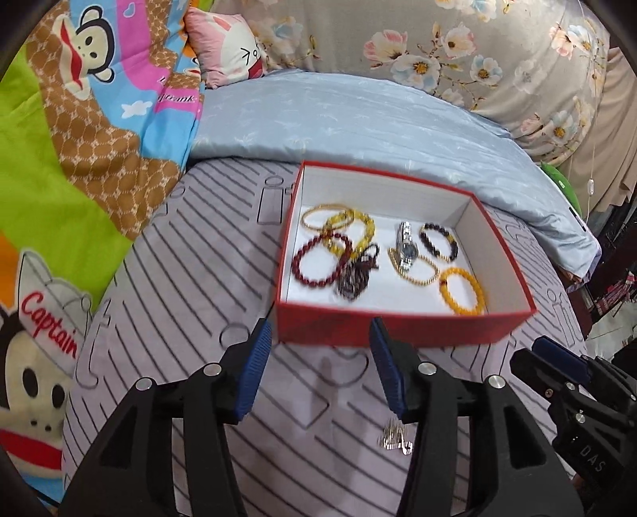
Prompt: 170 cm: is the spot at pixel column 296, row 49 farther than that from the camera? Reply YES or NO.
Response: NO

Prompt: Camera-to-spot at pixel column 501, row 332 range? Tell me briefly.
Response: 17.7 cm.

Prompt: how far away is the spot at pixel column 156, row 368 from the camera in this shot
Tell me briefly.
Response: I'd estimate 15.2 cm.

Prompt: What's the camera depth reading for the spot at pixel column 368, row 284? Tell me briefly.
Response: Around 23.6 cm.

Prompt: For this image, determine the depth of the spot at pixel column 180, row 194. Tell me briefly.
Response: Estimated at 29.7 cm.

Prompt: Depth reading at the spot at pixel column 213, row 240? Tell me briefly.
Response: It's about 24.9 cm away.

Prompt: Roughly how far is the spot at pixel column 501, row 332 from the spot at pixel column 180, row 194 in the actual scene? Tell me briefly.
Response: About 42.0 cm, straight-line.

